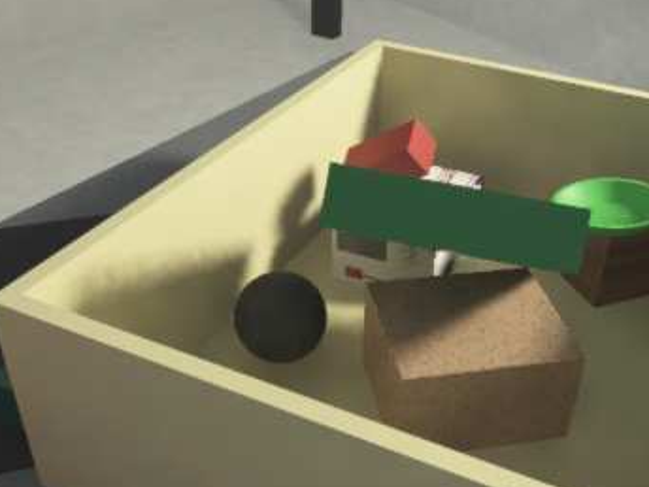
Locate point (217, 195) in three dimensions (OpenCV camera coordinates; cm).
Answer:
(-6.3, -2.8, 49.5)

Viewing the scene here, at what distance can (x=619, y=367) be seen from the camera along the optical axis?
0.505 m

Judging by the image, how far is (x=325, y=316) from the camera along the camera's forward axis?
495mm

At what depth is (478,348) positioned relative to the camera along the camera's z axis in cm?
42.7

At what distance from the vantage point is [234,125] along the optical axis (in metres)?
0.813

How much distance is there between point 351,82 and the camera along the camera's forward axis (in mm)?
622

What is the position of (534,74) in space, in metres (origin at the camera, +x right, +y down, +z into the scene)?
(0.156, -0.125, 0.607)

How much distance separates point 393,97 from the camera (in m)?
0.672

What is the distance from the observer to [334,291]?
574 mm

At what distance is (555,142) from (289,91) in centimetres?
35.1

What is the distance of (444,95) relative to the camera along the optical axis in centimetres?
64.9

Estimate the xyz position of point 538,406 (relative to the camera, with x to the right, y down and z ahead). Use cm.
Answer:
(11.6, 8.9, 43.6)

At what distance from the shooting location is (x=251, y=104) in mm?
856
